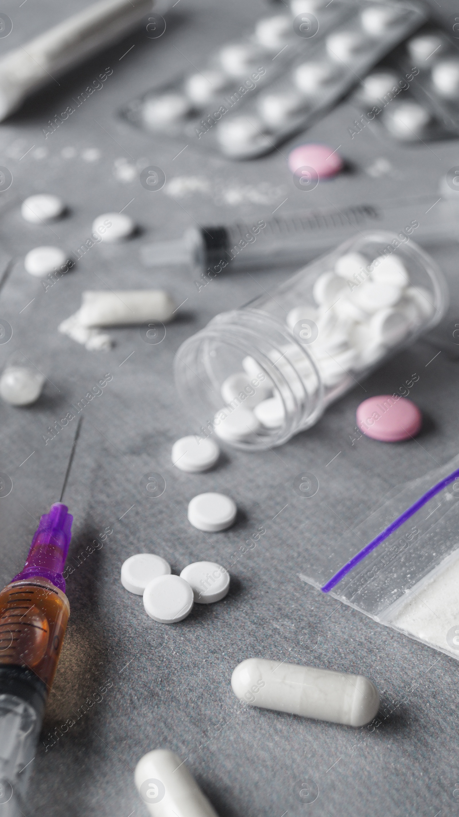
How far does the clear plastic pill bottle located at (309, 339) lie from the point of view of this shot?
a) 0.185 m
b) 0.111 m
a
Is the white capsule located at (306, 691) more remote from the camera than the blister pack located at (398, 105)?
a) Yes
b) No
b
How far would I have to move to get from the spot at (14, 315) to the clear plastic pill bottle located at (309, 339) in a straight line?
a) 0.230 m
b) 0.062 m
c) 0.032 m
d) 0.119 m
b
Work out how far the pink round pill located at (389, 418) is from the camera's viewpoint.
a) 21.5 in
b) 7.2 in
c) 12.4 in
b
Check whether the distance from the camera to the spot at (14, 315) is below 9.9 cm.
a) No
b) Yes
a
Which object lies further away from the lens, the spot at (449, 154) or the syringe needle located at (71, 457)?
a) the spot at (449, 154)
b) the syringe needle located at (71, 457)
a
